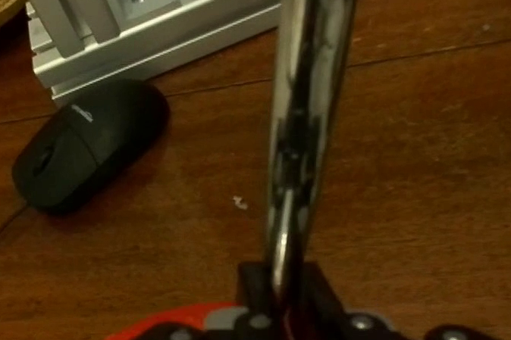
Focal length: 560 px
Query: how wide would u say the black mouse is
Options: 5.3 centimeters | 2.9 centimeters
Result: 5.3 centimeters
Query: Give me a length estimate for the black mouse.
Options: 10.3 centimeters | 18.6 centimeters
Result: 10.3 centimeters
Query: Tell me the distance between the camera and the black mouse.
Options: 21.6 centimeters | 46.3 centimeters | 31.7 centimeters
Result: 31.7 centimeters
